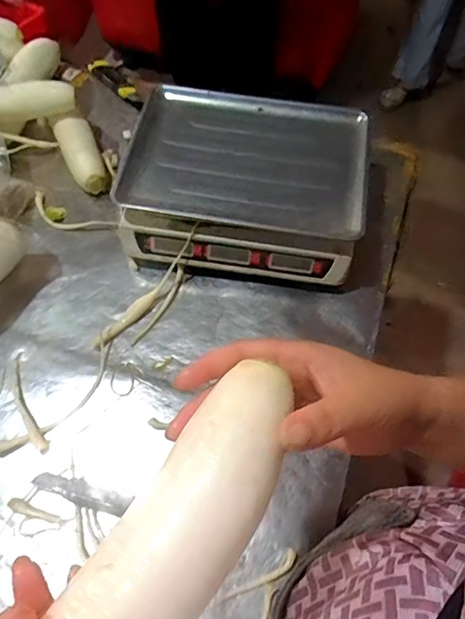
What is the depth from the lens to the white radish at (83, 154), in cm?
78.1
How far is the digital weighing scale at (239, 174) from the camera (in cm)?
71.0
